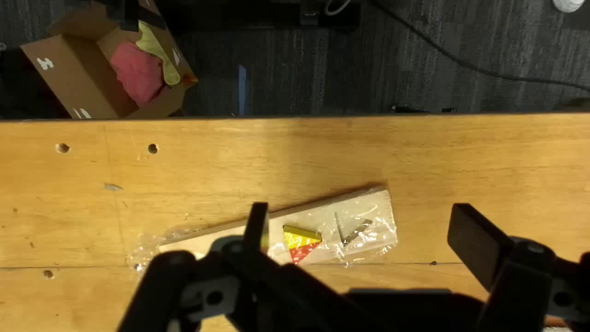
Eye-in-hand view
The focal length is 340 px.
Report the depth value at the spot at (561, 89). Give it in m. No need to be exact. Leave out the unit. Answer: 1.11
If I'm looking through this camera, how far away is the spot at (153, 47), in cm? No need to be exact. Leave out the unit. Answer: 106
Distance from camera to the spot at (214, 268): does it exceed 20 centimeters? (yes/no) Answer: No
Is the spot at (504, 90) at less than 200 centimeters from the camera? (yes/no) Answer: Yes
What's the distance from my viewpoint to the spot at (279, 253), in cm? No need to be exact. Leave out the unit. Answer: 32
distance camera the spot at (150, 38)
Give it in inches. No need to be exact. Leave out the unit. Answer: 42
